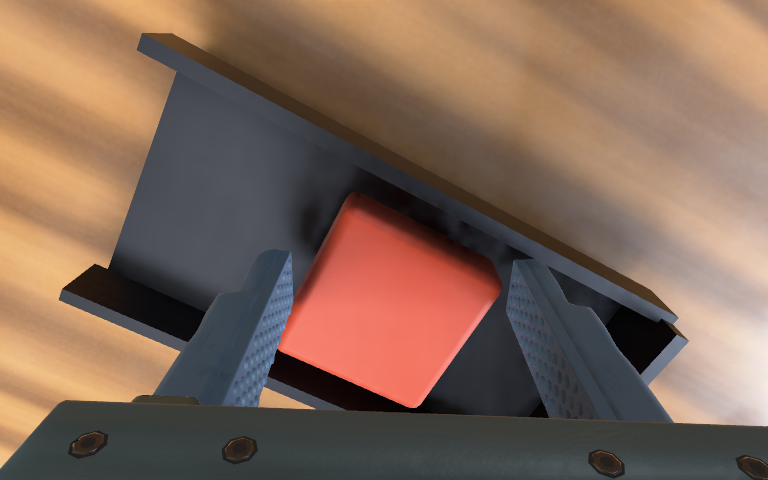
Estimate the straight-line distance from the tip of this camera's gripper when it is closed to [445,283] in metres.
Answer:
0.01

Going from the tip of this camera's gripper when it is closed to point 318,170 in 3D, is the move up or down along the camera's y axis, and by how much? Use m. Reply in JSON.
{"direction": "up", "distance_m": 0.038}

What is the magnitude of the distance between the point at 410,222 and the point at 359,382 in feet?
0.20

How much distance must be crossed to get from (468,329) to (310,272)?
57 mm

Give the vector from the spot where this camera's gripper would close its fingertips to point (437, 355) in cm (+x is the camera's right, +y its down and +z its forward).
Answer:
(1.3, 2.7, 0.9)

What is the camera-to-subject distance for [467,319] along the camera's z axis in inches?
6.55

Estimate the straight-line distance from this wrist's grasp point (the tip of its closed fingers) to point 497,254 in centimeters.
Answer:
4.1

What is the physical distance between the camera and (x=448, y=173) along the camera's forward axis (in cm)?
18.5

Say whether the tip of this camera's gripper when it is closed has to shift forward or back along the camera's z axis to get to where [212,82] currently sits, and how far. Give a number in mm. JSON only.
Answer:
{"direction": "back", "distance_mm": 23}

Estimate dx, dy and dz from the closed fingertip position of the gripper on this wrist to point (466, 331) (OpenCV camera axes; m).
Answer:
(0.023, 0.018, 0.005)

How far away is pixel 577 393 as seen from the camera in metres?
0.10

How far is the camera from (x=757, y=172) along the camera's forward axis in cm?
18.3

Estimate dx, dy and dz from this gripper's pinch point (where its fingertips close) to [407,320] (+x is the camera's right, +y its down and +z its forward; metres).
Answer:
(0.002, 0.014, 0.004)

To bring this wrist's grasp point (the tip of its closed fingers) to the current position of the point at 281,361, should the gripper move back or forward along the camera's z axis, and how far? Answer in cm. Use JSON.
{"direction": "forward", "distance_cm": 2.7}

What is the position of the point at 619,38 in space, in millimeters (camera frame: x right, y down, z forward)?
(80, -68, 166)

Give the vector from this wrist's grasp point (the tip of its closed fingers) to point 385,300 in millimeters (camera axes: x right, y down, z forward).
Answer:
(-5, 7, 1)

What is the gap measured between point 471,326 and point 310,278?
2.25 inches

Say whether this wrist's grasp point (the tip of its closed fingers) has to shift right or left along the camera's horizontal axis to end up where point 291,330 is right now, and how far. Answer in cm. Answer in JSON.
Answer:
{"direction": "left", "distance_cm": 3.8}

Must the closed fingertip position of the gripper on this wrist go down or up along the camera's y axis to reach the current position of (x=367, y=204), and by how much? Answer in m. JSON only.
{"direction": "up", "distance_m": 0.025}

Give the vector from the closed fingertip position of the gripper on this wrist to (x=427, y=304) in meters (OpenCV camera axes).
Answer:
(0.009, 0.008, 0.001)
